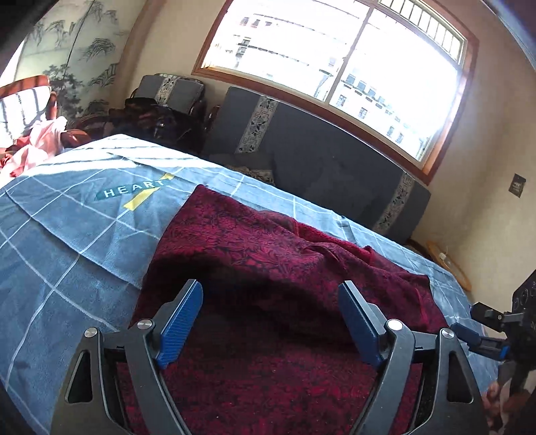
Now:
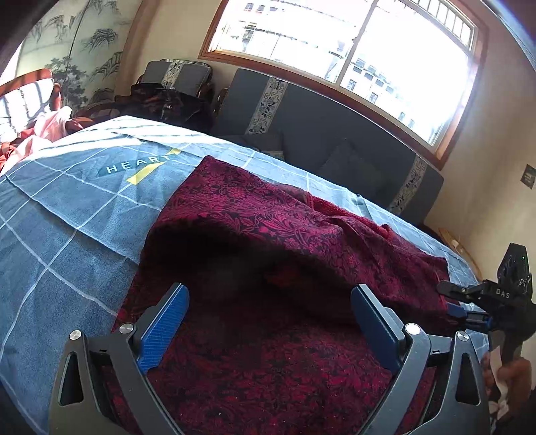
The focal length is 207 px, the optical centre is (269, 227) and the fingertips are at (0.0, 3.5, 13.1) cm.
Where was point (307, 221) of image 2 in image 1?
[291, 249]
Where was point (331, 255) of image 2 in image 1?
[311, 282]
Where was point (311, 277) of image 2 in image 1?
[293, 303]
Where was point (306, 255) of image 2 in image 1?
[287, 284]
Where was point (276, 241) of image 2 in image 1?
[262, 272]
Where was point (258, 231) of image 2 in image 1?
[246, 263]
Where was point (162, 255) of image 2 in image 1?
[162, 283]
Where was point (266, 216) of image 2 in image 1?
[254, 249]
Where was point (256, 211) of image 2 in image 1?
[244, 244]
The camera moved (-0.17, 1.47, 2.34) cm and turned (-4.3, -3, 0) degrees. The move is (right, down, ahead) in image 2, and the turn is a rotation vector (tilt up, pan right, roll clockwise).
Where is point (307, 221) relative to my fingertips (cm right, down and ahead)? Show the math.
Same point in image 1: (291, 249)
Lens distortion: too large to triangulate
Depth ≈ 20.4 cm
Right of the camera = (x − centre x) × depth ÷ focal length = (307 − 269) × 20.4 ÷ 207 = 3.7 cm
Down from the camera = (y − centre y) × depth ÷ focal length = (221 − 227) × 20.4 ÷ 207 = -0.6 cm
Offset = (right, down, depth) − fingertips = (3.7, -0.6, 20.4) − (0.0, 3.5, 13.1) = (3.7, -4.1, 7.3) cm
Between the fingers? no
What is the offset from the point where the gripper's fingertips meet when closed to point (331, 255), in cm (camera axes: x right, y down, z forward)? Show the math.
Same point in image 1: (311, 282)
Lens distortion: too large to triangulate
Depth ≈ 16.4 cm
Right of the camera ≈ 5.1 cm
Down from the camera ≈ 2.3 cm
Offset = (right, down, depth) − fingertips = (5.1, 2.3, 16.4) − (0.0, 3.5, 13.1) = (5.1, -1.2, 3.3) cm
Between the fingers? no
